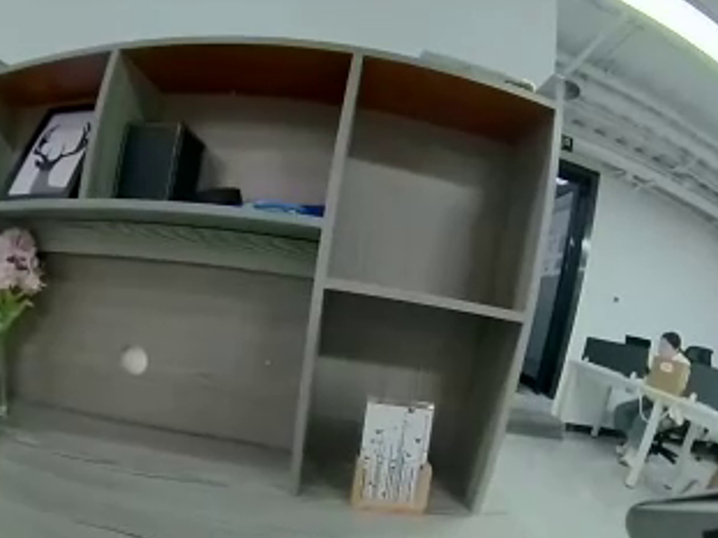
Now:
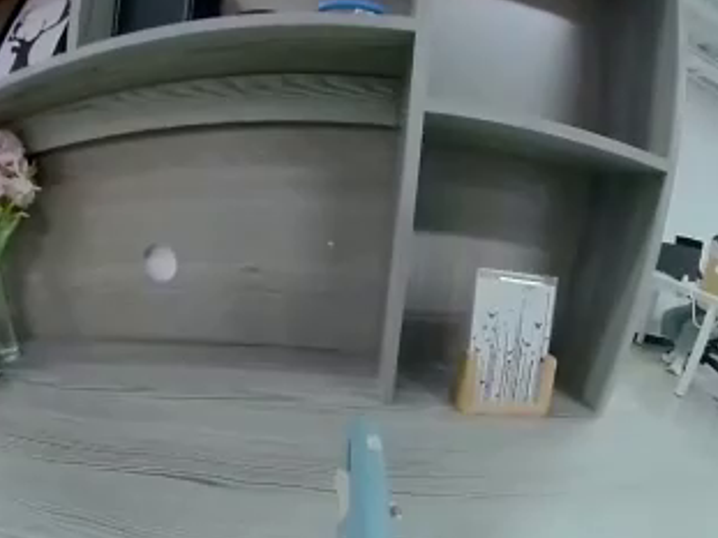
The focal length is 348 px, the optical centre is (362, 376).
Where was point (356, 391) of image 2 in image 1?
[271, 482]
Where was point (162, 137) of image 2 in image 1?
[146, 262]
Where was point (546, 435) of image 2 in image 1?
[424, 527]
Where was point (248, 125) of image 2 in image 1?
[211, 265]
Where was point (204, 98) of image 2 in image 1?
[180, 240]
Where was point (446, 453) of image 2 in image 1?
[327, 537]
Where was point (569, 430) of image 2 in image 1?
[445, 524]
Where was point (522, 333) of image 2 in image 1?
[404, 446]
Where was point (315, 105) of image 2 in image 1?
[261, 257]
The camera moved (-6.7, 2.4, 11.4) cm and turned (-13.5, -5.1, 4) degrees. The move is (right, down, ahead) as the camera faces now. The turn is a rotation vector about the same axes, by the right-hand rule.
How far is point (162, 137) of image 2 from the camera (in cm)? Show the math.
In image 1: (146, 262)
Lens distortion: too large to triangulate
Depth by eye ≈ 33.9 cm
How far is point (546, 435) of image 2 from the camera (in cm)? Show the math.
In image 1: (424, 527)
Lens distortion: too large to triangulate
Depth by eye ≈ 31.9 cm
